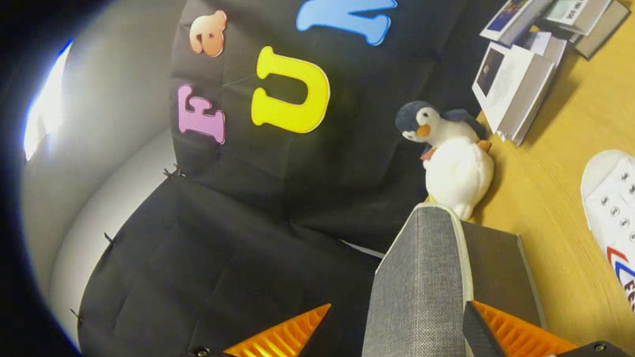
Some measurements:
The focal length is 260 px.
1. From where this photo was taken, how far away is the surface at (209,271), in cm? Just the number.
93.7
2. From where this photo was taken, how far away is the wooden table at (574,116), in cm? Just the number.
23.2
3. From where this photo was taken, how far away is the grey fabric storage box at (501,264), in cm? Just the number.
23.8
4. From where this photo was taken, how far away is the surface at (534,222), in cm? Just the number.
27.8
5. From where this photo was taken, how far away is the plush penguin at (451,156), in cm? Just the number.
45.6
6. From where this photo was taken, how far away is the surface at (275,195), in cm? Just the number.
122.7
